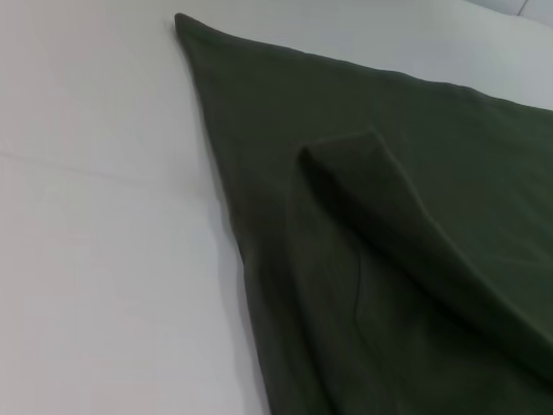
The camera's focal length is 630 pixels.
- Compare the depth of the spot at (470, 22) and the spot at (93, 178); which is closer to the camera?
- The spot at (93, 178)
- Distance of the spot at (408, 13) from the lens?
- 68 centimetres
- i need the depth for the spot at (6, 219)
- 25 centimetres
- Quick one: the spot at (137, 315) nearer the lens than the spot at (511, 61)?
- Yep
